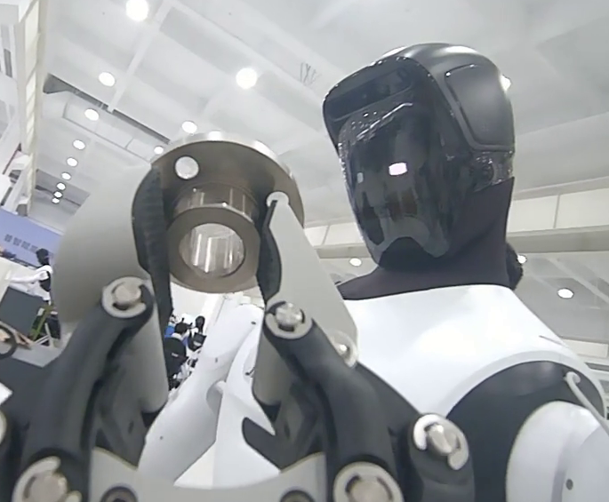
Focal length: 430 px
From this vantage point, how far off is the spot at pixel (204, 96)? 5839 millimetres.
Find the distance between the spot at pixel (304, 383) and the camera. 84 millimetres.
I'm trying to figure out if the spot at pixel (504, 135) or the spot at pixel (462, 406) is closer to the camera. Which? The spot at pixel (462, 406).
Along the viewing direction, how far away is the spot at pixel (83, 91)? 6228 millimetres.
